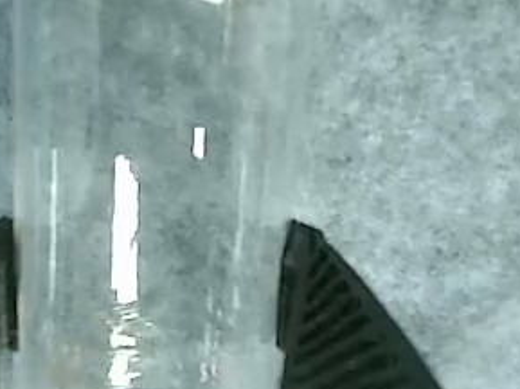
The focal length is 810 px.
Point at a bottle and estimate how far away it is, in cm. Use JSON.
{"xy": [153, 31], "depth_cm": 11.9}
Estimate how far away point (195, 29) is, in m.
0.119
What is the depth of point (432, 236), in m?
0.139
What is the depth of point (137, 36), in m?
0.120
